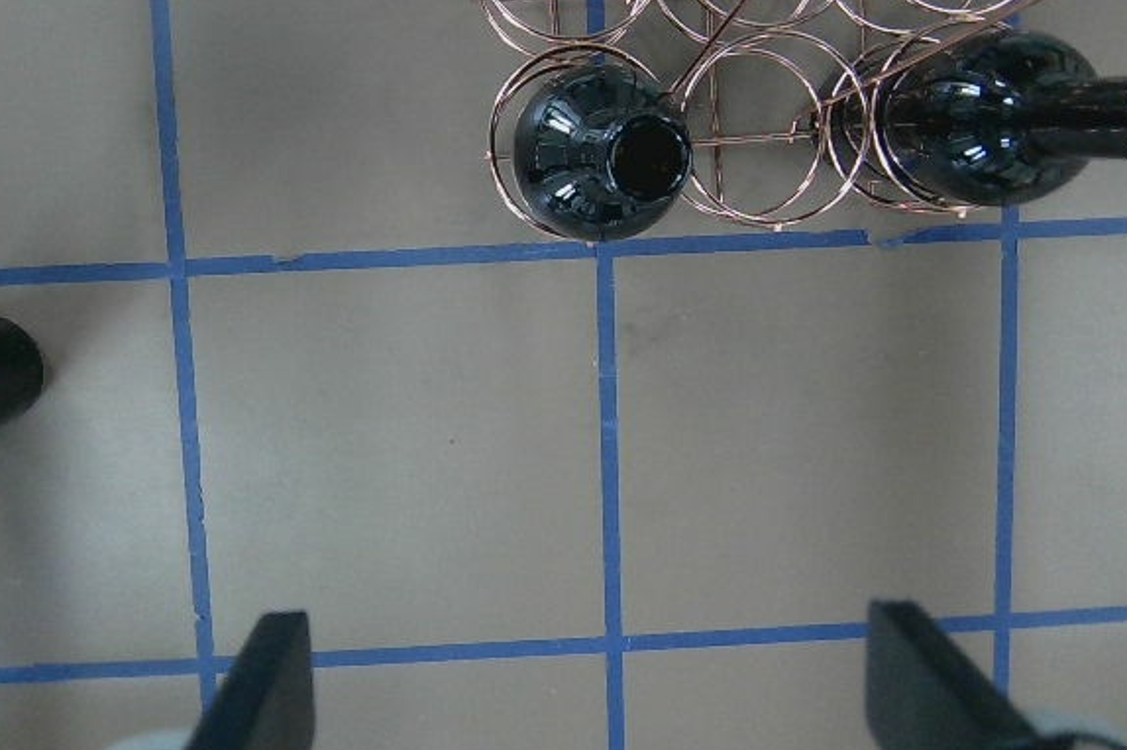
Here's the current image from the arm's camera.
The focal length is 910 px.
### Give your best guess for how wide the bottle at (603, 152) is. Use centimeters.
I'd say 7.0 cm.

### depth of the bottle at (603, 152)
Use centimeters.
The bottle at (603, 152) sits about 27.2 cm away.

